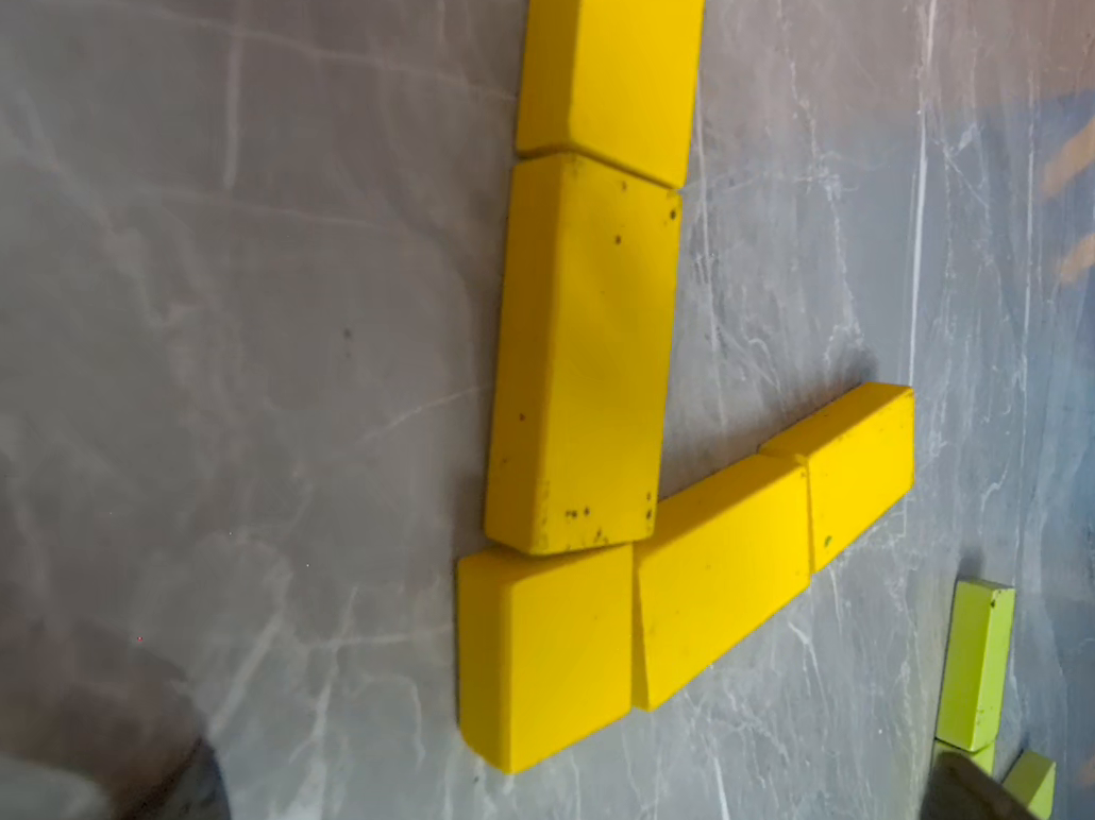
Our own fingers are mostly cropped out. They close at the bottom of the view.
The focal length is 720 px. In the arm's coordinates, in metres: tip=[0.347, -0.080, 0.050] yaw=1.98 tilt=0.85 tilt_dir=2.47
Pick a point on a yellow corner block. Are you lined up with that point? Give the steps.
Yellow corner block: at (543, 646)
Spot straight below the gripper: (468, 718)
Gap right in the image ≈ 0.011 m
Gap up in the image ≈ 0.010 m
Image right, in the arm's axes = (cos(yaw), sin(yaw)) = (cos(1.98), sin(1.98)) = (-0.398, 0.917)
Image up, in the arm's axes = (-sin(yaw), cos(yaw)) = (-0.917, -0.398)
Move = gap right * image right + gap up * image up = 0.011 * (-0.398, 0.917) + 0.010 * (-0.917, -0.398) = (-0.014, 0.006) m
Target = tip + move = (0.347, -0.080) + (-0.014, 0.006) = (0.333, -0.074) m
Length of the move = sqrt((-0.014)^2 + 0.006^2) = 0.015 m
Lined up (within 0.02 m)? 0.015 < 0.02, so yes
